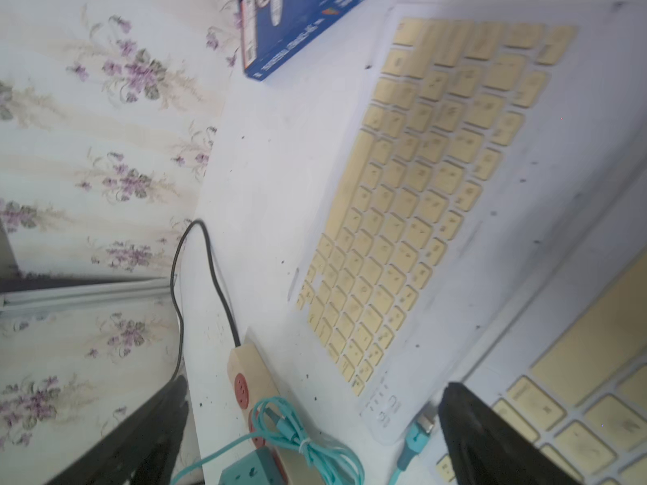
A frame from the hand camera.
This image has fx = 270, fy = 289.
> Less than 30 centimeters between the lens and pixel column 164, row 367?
no
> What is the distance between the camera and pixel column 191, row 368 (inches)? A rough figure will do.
About 25 inches.
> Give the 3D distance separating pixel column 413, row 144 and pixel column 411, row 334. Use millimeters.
Roughly 117 millimeters in a straight line.
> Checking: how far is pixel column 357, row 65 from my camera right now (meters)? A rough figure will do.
Around 0.22 meters.
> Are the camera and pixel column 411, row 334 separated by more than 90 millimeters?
yes
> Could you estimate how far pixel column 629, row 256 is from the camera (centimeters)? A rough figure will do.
That's 11 centimeters.
